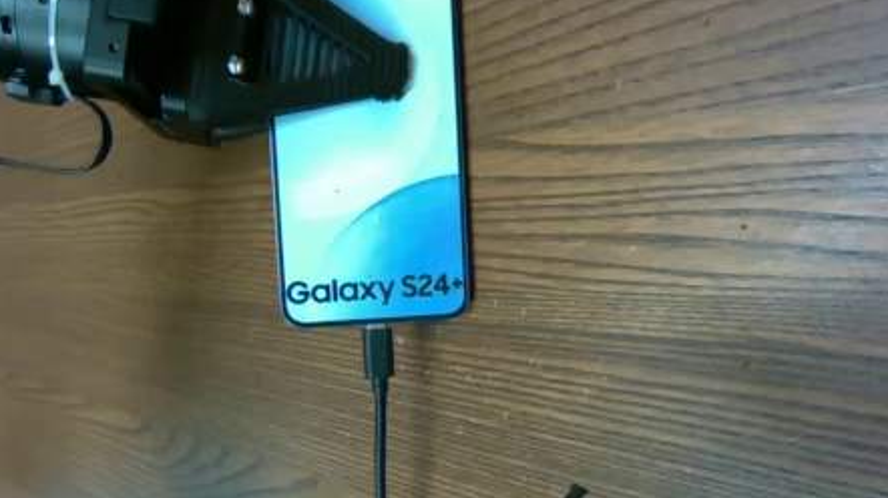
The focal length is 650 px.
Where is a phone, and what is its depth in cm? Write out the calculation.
Location: (366, 155)
Opposite edges: (271, 141), (462, 133)
Size in the image = √((462 - 271)² + (141 - 133)²) = 191 px
True size ≈ 8.3 cm
Depth = focal length × true size / size in the image = 650 × 8.3 / 191 = 28.2 cm
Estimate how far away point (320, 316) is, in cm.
28.8
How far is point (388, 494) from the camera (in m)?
0.31
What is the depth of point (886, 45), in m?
0.17
